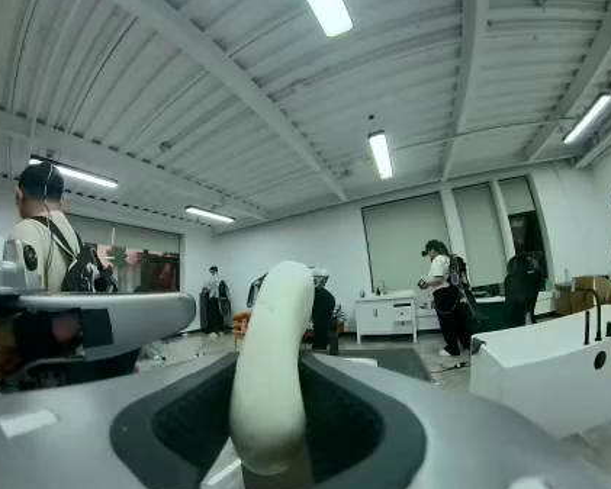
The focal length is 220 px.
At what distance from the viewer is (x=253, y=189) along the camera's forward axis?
3785mm

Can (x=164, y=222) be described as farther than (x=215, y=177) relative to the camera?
Yes

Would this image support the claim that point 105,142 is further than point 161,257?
No

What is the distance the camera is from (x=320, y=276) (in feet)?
8.127

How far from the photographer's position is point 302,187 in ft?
13.153

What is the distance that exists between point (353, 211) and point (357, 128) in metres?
2.154

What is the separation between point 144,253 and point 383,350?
16.369 ft

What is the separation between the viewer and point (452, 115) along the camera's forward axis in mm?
2233

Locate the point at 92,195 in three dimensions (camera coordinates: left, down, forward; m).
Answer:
(3.830, -0.928, 2.846)

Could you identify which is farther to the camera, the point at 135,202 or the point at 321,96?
the point at 135,202

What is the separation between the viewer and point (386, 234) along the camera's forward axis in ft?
13.797

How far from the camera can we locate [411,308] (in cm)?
331.4

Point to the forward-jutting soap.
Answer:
(269, 357)

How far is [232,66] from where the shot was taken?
1.379 m

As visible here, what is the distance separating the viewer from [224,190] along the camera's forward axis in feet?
12.022

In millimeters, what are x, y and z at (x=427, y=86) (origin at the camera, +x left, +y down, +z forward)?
(-1264, -1572, 1822)

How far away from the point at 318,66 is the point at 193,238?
4.812 meters

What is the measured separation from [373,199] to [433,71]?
2.809 m
